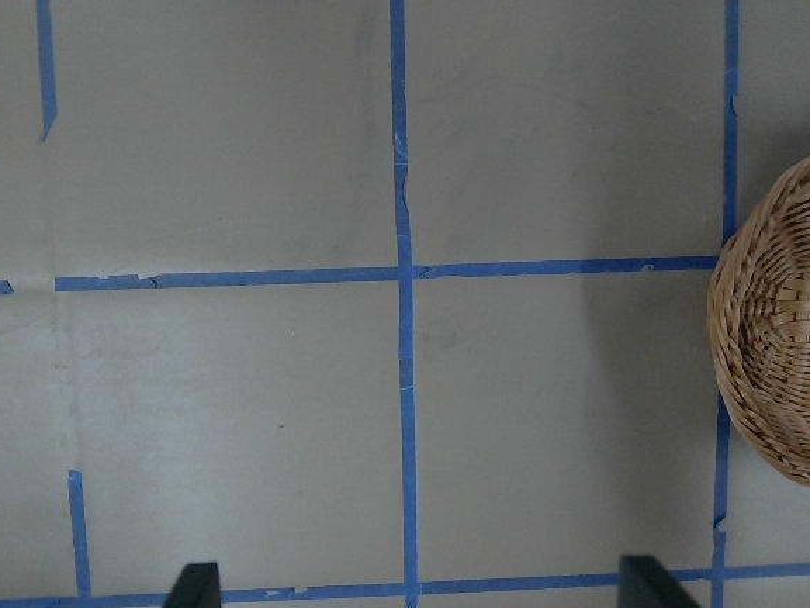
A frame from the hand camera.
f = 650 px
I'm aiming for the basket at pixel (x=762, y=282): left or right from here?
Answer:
right
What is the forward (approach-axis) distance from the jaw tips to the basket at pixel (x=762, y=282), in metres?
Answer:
0.308
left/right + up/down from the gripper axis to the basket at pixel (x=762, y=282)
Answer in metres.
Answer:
0.265 right / 0.063 up
